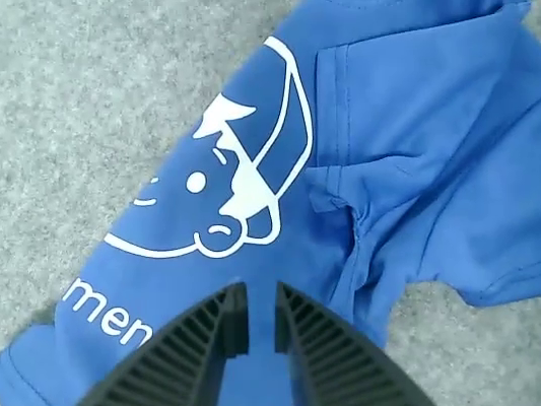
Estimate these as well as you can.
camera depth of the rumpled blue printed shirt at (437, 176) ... 22.7 cm.
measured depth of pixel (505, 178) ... 21.5 cm.
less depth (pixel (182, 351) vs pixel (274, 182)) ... Pixel (182, 351).
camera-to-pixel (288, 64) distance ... 24.2 cm.
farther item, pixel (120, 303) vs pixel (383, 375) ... Pixel (120, 303).
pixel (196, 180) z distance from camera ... 23.9 cm.
